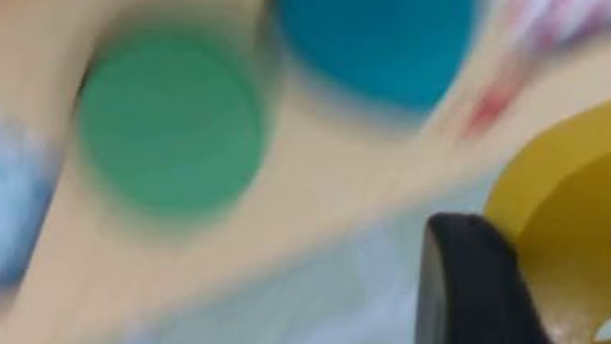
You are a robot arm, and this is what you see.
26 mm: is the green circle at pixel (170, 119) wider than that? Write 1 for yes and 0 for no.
1
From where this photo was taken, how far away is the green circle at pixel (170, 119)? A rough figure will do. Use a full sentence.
From where the picture was taken, the green circle at pixel (170, 119) is about 8 in away.
